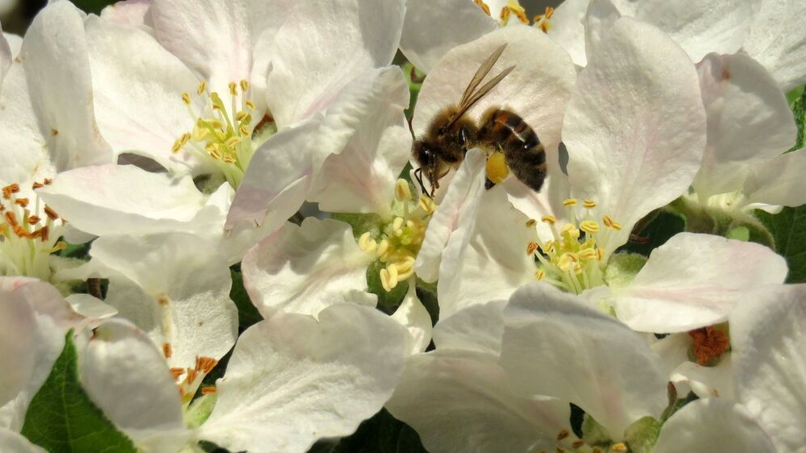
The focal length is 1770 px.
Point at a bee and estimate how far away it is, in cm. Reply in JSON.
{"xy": [485, 136], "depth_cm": 17.0}
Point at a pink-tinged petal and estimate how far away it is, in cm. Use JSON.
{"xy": [635, 126], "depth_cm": 16.2}
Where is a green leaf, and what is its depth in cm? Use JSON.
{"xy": [69, 413], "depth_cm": 14.5}
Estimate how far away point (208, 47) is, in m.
0.18
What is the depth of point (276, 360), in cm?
15.8
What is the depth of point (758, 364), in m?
0.14
